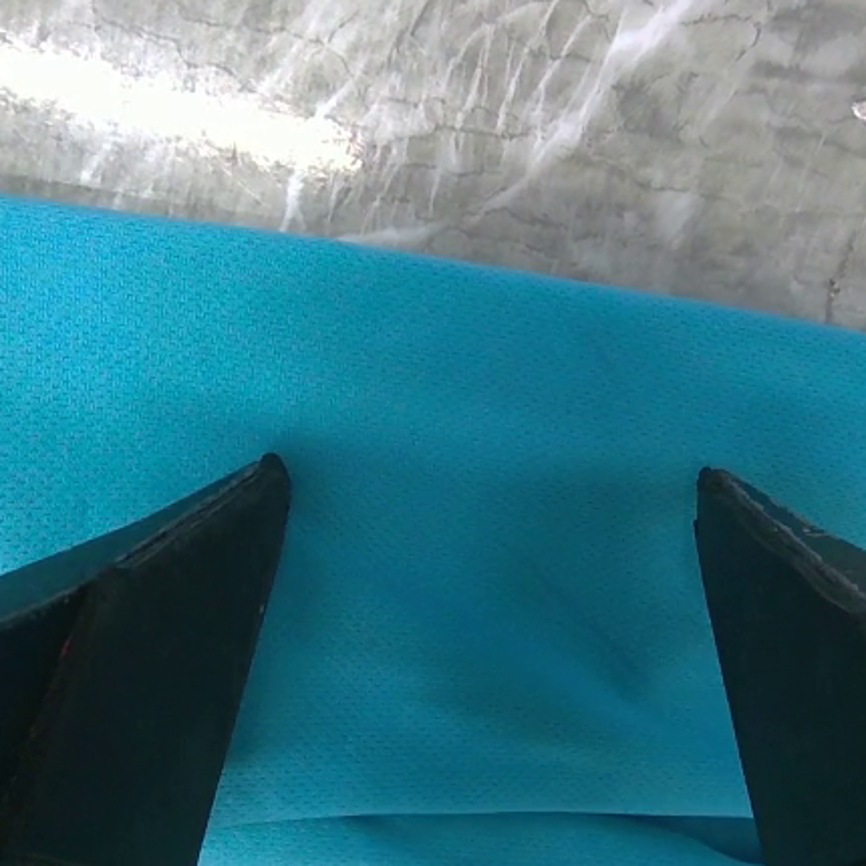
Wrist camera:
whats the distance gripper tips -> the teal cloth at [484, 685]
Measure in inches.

1.6

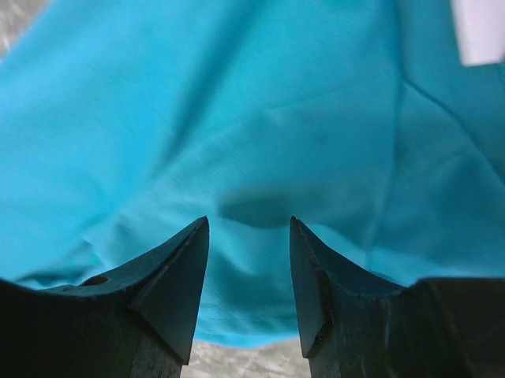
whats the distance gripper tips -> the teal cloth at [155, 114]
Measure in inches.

2.9

